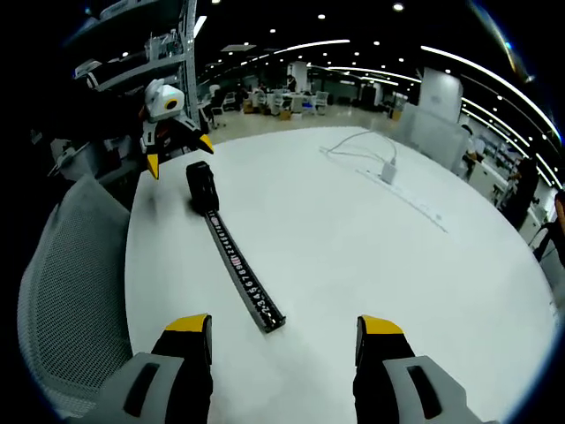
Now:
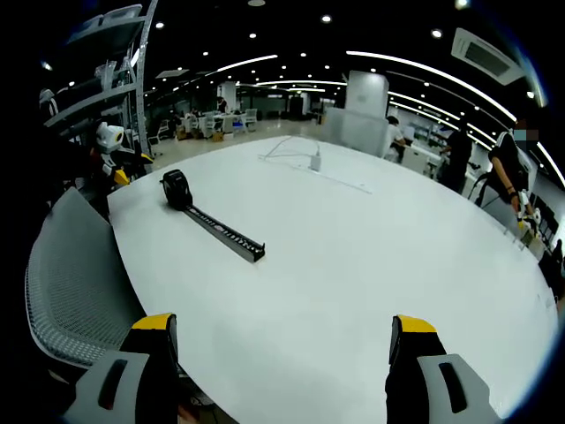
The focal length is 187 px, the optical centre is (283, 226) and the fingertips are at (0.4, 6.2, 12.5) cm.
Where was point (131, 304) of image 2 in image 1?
[122, 334]
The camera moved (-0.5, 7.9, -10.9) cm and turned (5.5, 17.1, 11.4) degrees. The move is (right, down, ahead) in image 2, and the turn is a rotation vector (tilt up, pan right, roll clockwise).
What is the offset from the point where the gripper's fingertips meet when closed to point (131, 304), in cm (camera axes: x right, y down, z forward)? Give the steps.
Match in image 1: (122, 334)
Lens distortion: too large to triangulate
Depth ~ 19.1 cm
Right of the camera ~ -22.5 cm
Down from the camera ~ 11.6 cm
Offset = (right, down, depth) - fingertips = (-22.5, 11.6, 19.1) - (0.4, 6.2, 12.5) = (-22.9, 5.4, 6.6) cm
If I closed now, would that point be between the fingertips? no
